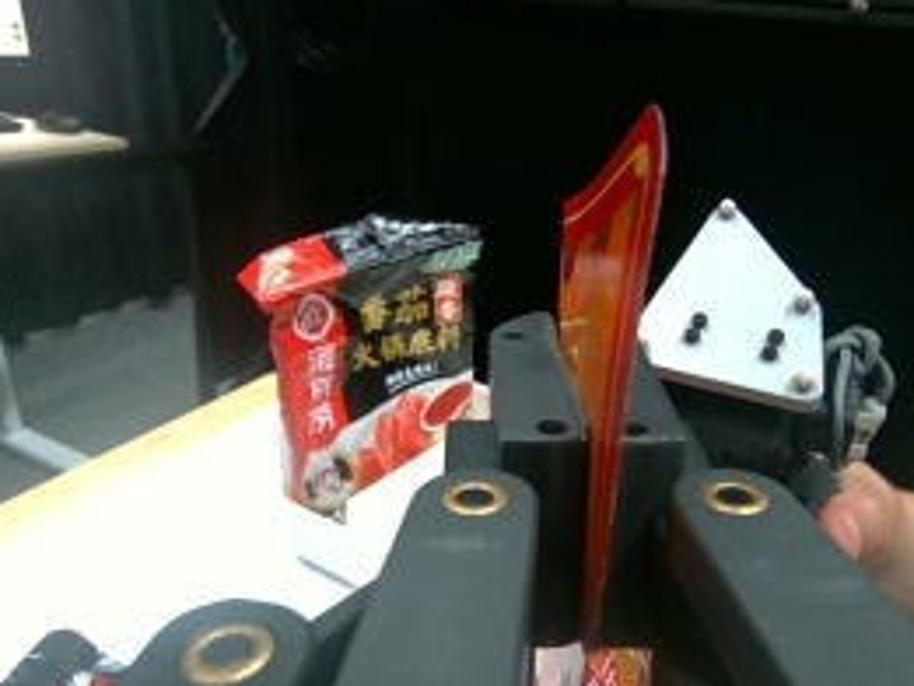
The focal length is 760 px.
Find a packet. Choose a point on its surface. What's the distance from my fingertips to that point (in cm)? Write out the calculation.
Where the fingertips would meet: at (541, 380), depth ≈ 10.8 cm
Packet: at (362, 288), depth ≈ 44.1 cm
Forward = object depth - fingertip depth = 44.1 - 10.8 = 33.3 cm
Right of the fingertips ≈ -8.9 cm
Down from the fingertips ≈ -6.8 cm
Distance = sqrt(forward^2 + right^2 + down^2) = sqrt(33.3^2 + (-8.9)^2 + (-6.8)^2) = 35.1 cm
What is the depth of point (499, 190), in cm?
112.3
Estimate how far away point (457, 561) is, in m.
0.068
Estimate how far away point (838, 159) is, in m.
0.866
